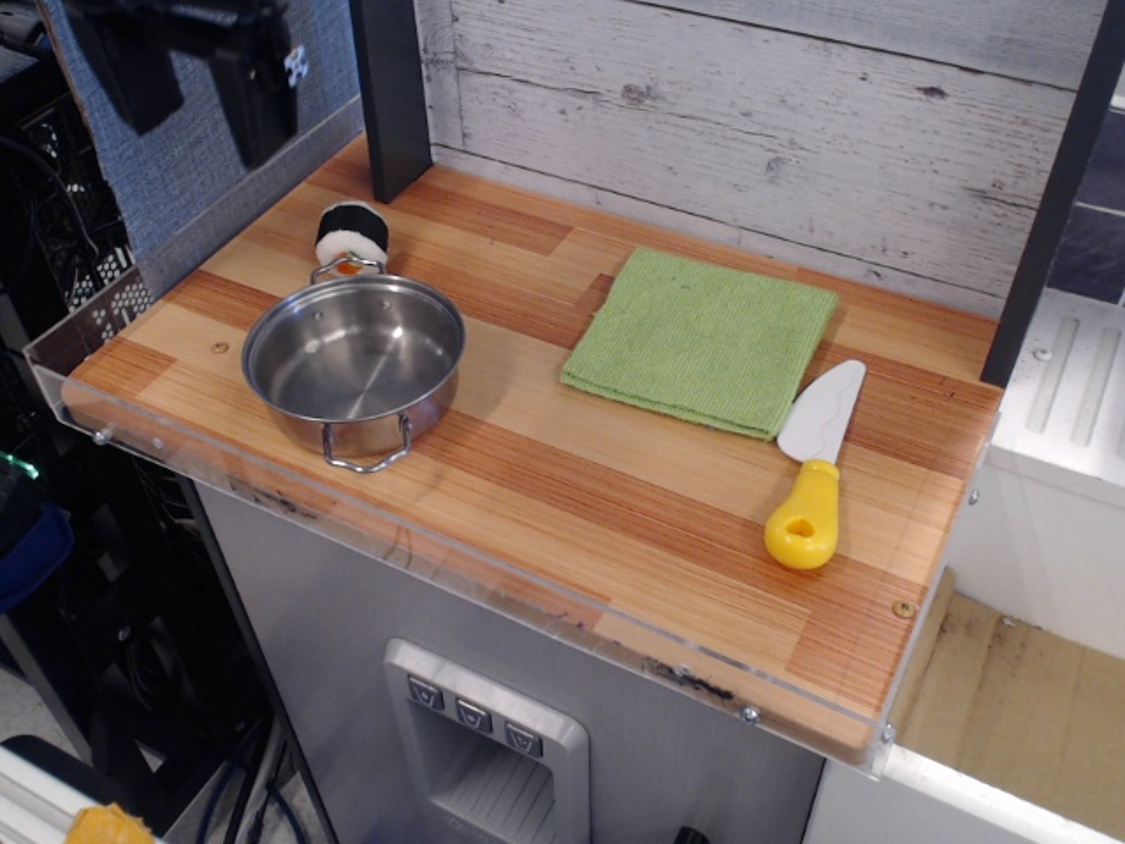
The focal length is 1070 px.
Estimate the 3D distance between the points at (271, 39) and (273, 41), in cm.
0.1
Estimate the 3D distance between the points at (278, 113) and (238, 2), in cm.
5.2
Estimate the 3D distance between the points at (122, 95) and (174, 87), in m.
0.025
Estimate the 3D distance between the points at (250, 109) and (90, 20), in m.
0.069
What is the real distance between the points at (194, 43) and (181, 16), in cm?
1.4
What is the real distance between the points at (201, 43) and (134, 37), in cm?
3.4
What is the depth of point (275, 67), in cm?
35.9
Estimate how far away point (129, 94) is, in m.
0.400
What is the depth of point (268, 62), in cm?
35.9
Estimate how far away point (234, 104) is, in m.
0.368
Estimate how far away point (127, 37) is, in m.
0.386
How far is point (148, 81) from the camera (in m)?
0.406
